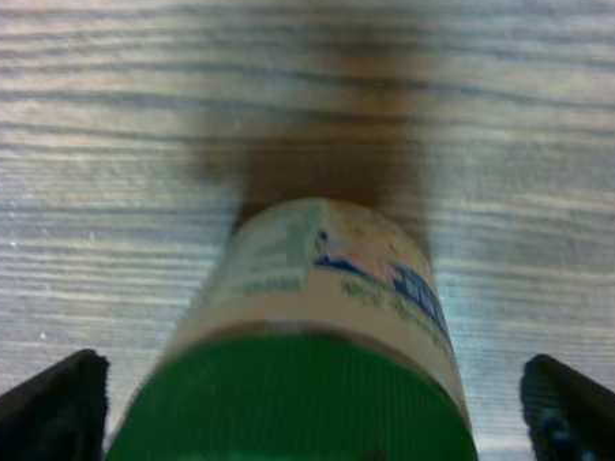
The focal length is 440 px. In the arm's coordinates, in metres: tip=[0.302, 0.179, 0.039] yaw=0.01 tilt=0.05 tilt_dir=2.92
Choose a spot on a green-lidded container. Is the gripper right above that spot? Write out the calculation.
Green-lidded container: at (307, 370)
Going straight down, the gripper lands at: (334, 265)
Offset right in the image ≈ -0.001 m
Offset up in the image ≈ 0.022 m (measured parallel to the ground, though from here the point appears below the landing spot)
Image right, in the arm's axes = (cos(yaw), sin(yaw)) = (cos(0.01), sin(0.01)) = (1.000, 0.010)
Image up, in the arm's axes = (-sin(yaw), cos(yaw)) = (-0.010, 1.000)
Move = offset right * image right + offset up * image up = -0.001 * (1.000, 0.010) + 0.022 * (-0.010, 1.000) = (-0.001, 0.022) m
Goal = tip + move = (0.302, 0.179) + (-0.001, 0.022) = (0.301, 0.201) m
Distance to move = sqrt((-0.001)^2 + 0.022^2) = 0.022 m
Lined up (within 0.02 m)? 0.022 >= 0.02, so no
